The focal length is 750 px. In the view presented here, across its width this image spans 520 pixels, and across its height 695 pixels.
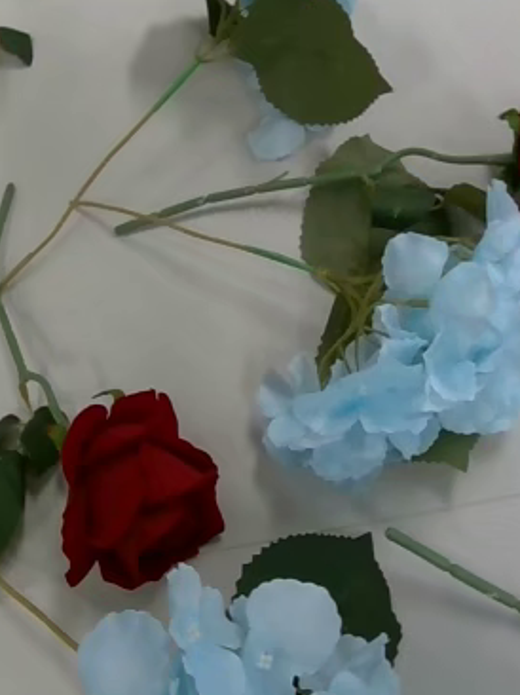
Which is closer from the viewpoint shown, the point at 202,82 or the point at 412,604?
the point at 412,604

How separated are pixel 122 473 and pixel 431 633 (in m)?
0.155

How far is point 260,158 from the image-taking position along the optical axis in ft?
1.574

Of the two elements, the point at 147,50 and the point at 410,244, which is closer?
the point at 410,244

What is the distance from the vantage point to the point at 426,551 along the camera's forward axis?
0.341 m

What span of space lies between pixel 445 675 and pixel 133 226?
0.310 metres

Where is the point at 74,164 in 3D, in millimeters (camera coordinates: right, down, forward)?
(-129, -128, 513)

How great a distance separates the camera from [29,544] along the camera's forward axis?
1.300 ft

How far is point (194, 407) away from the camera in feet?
1.348

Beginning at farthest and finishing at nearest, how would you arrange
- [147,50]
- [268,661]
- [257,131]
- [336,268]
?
[147,50], [257,131], [336,268], [268,661]

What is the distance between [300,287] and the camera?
0.430 metres

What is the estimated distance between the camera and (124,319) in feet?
1.466

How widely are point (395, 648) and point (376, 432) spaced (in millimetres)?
98

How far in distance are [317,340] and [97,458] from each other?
141mm

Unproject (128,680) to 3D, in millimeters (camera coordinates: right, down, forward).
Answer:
(-43, 109, 247)

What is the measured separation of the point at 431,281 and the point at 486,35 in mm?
250

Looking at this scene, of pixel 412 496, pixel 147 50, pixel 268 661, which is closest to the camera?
pixel 268 661

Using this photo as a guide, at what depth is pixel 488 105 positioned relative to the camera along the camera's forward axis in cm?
46.0

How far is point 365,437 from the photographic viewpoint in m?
0.332

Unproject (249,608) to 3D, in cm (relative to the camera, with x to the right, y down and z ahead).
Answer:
(-0.4, 9.3, 26.9)

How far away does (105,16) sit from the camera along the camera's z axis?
0.579 m

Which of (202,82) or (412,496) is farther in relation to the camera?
(202,82)

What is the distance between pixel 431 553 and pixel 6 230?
341 millimetres
